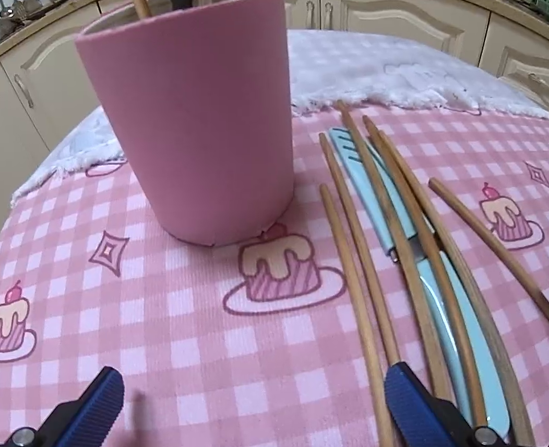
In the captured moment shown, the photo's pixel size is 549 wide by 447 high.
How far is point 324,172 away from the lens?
187 millimetres

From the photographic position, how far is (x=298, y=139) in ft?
0.679

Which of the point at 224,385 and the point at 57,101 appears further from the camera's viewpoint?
the point at 57,101

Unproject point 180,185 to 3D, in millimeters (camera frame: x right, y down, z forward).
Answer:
(-38, -16, 127)

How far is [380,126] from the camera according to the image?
0.217 m

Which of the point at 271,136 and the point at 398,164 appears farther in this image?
the point at 398,164

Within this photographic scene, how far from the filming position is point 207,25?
80mm

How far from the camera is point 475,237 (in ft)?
0.505

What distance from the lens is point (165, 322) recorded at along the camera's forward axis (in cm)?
13.1

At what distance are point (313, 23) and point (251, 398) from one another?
86.5 cm

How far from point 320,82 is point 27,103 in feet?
3.364

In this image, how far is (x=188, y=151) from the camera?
0.113 meters

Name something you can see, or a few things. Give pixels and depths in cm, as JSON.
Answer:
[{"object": "pink cup", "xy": [198, 127], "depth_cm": 10.6}]

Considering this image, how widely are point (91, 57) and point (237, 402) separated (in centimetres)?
13.6

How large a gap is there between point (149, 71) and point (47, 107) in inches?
44.16

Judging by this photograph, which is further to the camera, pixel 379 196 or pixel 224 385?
pixel 379 196

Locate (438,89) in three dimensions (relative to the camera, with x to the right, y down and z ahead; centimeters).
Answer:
(14.4, -12.3, 24.1)

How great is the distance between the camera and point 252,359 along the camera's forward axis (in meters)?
0.120
